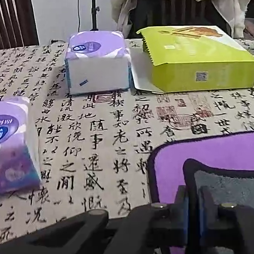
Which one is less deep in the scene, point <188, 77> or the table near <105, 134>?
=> table near <105, 134>
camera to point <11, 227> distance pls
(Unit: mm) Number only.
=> 251
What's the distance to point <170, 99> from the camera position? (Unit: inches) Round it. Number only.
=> 17
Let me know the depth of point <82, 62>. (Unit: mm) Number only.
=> 418
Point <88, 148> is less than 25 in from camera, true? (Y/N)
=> Y
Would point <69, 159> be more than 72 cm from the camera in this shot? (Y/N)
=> N
